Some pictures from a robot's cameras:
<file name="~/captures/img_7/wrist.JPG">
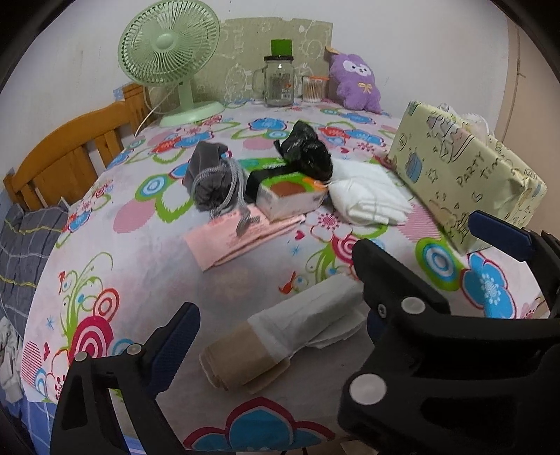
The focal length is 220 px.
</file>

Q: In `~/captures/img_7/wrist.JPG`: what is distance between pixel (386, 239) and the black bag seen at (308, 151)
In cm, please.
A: 9.8 centimeters
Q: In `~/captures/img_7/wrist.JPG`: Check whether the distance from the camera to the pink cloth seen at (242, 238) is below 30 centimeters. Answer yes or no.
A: yes
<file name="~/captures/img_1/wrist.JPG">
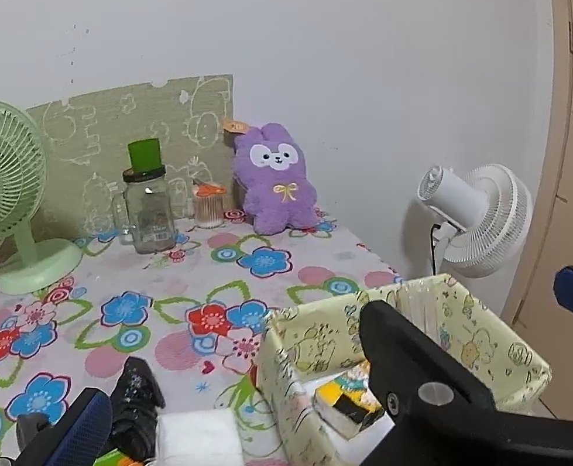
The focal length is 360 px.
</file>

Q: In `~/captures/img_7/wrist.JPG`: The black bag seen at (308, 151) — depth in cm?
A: 16.5 centimeters
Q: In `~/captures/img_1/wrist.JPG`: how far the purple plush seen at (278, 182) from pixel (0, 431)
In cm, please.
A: 55.7 centimeters
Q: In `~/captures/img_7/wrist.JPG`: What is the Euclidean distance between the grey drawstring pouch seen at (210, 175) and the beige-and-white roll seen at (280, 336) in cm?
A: 13.3 centimeters
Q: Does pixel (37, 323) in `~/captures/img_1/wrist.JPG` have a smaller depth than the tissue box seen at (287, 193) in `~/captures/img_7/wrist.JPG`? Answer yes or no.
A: no
